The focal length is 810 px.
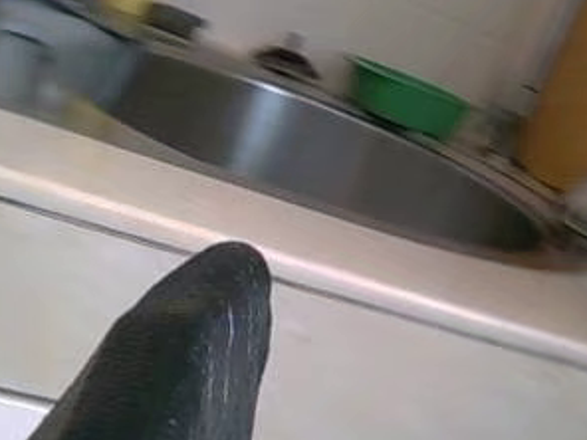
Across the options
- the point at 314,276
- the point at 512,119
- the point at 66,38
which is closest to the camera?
the point at 314,276

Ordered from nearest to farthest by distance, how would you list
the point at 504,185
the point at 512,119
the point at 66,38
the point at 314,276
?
the point at 314,276, the point at 66,38, the point at 504,185, the point at 512,119

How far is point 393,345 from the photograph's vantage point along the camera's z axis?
299 millimetres

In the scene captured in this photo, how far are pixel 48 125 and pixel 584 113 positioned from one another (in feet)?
1.943

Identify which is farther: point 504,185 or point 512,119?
point 512,119

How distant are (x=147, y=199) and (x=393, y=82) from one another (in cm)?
50.8

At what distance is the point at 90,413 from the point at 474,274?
0.304 metres

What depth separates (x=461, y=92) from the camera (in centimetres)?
89.1

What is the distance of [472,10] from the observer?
2.845 feet

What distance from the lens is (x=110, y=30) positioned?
66.4 cm

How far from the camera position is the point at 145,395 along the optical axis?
0.065m

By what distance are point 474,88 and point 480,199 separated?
237 millimetres

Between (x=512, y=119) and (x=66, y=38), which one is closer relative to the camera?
(x=66, y=38)

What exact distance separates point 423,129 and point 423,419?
19.69 inches

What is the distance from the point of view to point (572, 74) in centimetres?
81.5

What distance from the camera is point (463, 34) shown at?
2.864 feet

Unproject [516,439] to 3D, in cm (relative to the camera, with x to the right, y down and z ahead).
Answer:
(9.0, 8.8, 31.7)

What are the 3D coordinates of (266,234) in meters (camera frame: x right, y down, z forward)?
(-0.009, 0.005, 0.298)

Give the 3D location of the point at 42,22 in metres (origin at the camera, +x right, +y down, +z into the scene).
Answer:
(-0.178, -0.142, 0.591)

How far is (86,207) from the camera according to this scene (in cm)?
27.3

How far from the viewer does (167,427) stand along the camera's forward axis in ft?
0.206

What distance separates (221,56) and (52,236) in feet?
1.797
